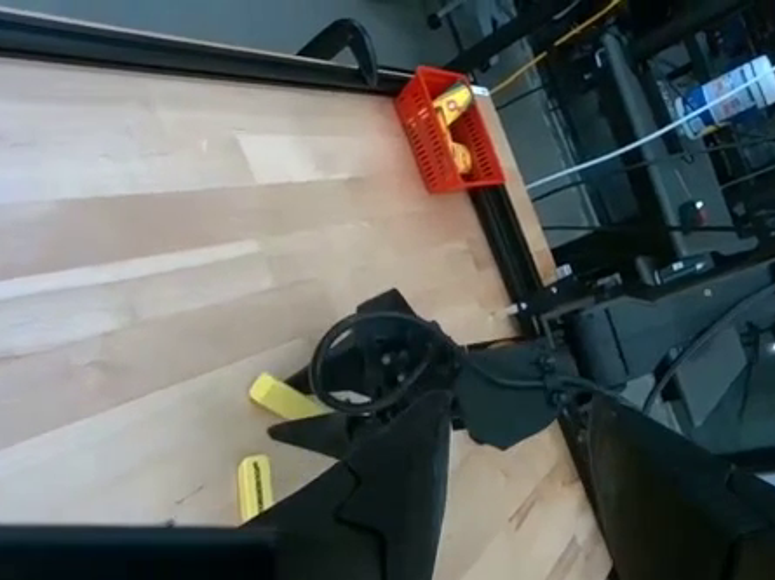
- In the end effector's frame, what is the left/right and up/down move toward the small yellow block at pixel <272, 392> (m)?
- left 0.168 metres; down 0.157 metres
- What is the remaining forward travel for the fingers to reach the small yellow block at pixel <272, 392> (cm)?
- 31.3 centimetres
